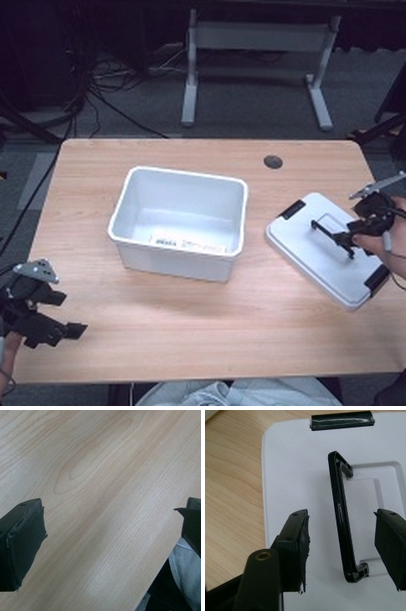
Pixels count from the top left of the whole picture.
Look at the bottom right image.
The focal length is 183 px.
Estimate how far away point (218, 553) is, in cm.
18.8
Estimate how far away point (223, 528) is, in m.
0.19
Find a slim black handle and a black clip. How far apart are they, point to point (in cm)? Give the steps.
Slim black handle: pixel (341, 519), depth ~ 13.5 cm
Black clip: pixel (341, 420), depth ~ 19.2 cm
Difference in the image plane ~ 10.2 cm
Depth difference = 19.2 - 13.5 = 5.7 cm
Straight-line distance = sqrt(difference in the image plane**2 + depth difference**2) = sqrt(10.2**2 + 5.7**2) = 11.7 cm
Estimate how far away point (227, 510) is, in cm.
19.8
